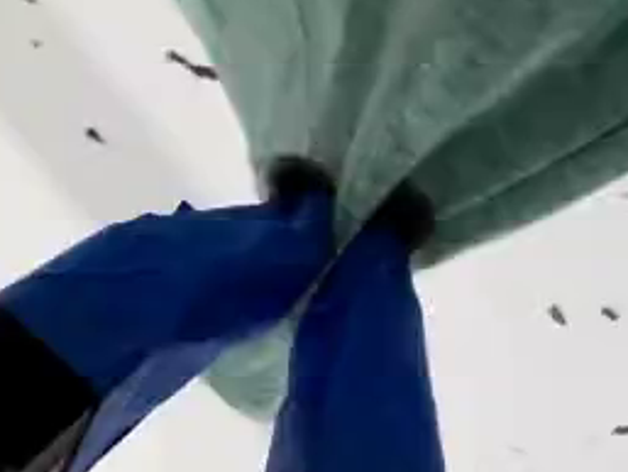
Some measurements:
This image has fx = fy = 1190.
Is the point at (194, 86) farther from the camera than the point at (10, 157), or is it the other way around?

My answer is the point at (10, 157).

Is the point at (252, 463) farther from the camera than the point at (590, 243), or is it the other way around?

My answer is the point at (252, 463).

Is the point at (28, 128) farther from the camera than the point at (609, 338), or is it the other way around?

My answer is the point at (28, 128).

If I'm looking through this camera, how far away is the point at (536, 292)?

About 18.2 centimeters.

